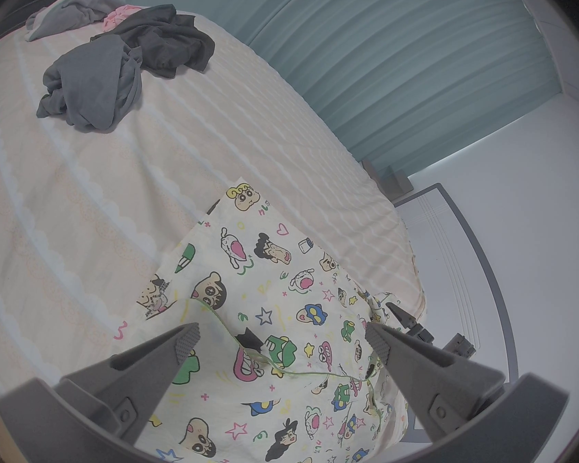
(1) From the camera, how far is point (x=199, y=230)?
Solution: 0.195 metres or so.
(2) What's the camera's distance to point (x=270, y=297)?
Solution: I'd say 0.235 metres.
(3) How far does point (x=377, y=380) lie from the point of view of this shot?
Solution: Its depth is about 0.330 metres.
